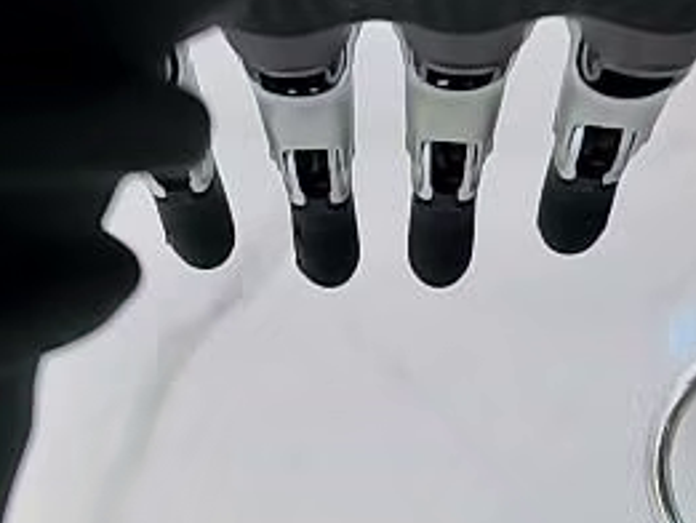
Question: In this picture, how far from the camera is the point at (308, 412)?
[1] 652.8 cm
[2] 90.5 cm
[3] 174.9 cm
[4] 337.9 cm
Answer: [2]

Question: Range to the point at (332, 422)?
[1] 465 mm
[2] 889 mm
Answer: [2]

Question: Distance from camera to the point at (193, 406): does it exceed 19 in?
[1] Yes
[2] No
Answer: [1]

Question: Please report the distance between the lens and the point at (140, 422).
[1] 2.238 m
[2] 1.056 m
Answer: [2]

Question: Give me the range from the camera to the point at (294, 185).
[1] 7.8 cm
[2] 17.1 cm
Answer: [2]

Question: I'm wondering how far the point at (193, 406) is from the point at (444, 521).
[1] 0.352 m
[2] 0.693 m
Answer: [1]

